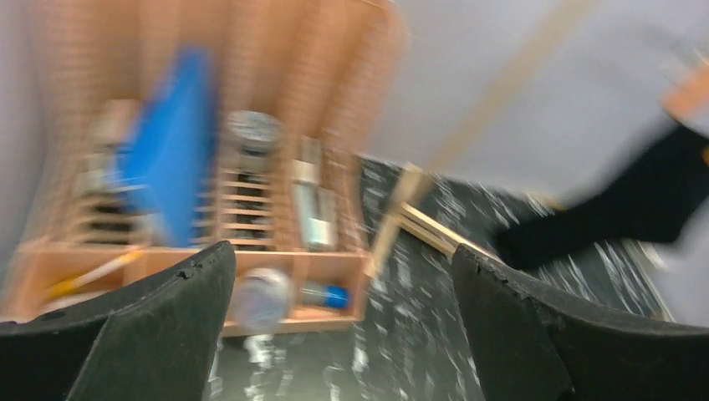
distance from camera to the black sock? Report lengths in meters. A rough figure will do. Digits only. 0.33
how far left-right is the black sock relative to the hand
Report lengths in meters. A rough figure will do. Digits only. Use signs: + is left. -0.28
